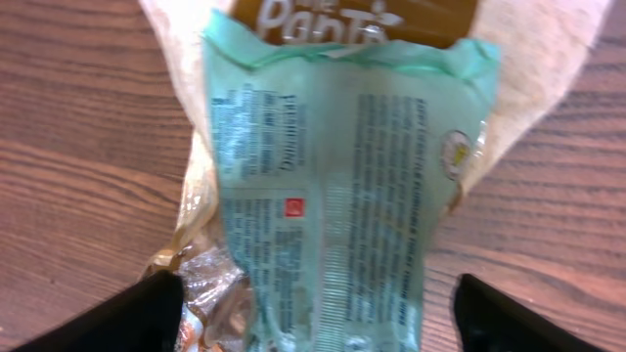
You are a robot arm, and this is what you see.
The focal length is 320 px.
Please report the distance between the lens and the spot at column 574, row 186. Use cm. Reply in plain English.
The estimated depth of the spot at column 574, row 186 from the camera is 12.3 cm.
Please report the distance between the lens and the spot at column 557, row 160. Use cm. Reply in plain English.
The estimated depth of the spot at column 557, row 160 from the camera is 12.1 cm.
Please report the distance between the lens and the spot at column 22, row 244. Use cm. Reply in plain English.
The estimated depth of the spot at column 22, row 244 from the camera is 21.0 cm.
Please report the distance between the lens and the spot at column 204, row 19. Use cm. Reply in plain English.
The estimated depth of the spot at column 204, row 19 from the camera is 13.4 cm.
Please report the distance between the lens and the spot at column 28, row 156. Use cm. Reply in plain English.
The estimated depth of the spot at column 28, row 156 from the camera is 18.3 cm.
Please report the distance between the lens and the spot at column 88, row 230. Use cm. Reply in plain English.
The estimated depth of the spot at column 88, row 230 from the camera is 19.1 cm.
